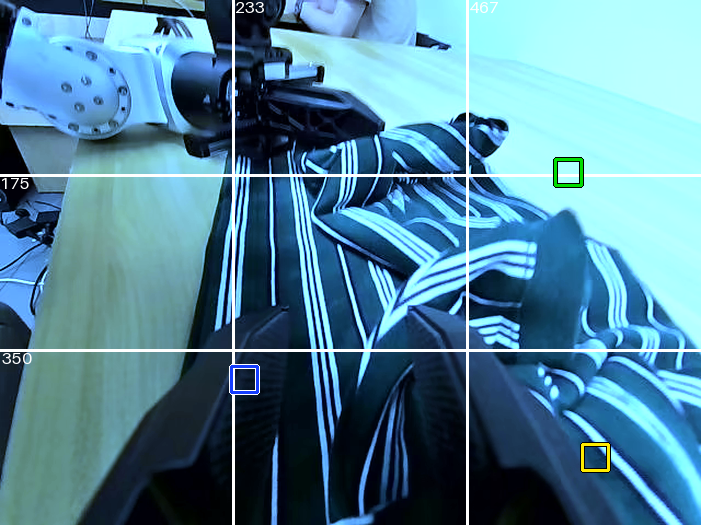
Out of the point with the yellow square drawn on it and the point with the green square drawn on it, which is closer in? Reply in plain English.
Going with the point with the yellow square drawn on it.
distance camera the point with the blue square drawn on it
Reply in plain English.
Roughly 6.8 cm.
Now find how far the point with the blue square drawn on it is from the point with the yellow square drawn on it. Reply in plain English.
About 11.5 cm.
